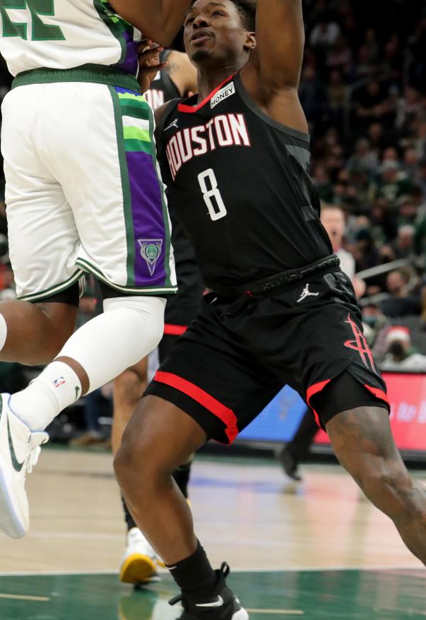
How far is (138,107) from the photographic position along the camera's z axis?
4192mm

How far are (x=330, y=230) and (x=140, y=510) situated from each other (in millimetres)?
5573

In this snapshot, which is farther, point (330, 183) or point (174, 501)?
point (330, 183)

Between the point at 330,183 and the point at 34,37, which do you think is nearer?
the point at 34,37

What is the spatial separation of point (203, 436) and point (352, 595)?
1.81 m

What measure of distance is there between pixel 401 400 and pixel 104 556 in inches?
255

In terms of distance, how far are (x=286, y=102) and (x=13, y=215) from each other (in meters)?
0.91

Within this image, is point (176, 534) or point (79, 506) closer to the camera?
point (176, 534)

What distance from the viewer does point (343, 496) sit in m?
10.4

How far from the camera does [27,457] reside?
151 inches

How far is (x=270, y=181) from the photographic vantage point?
4.43 meters

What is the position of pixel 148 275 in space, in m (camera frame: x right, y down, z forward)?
(-0.19, -0.10, 4.20)

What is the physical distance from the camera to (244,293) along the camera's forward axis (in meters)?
4.47

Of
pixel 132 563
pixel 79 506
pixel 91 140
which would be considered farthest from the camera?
pixel 79 506

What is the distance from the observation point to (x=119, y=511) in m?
8.88

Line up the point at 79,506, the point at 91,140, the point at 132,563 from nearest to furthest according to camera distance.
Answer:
the point at 91,140 → the point at 132,563 → the point at 79,506

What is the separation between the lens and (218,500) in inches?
384

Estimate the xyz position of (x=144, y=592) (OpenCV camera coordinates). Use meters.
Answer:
(-0.27, 1.13, 5.90)

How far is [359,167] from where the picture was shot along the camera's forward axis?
20.0m

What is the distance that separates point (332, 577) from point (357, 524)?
2.23 m

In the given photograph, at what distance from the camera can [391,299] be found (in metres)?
15.4

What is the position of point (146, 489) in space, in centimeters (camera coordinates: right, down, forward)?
(-20, 54, 441)

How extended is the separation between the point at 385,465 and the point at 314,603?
182cm
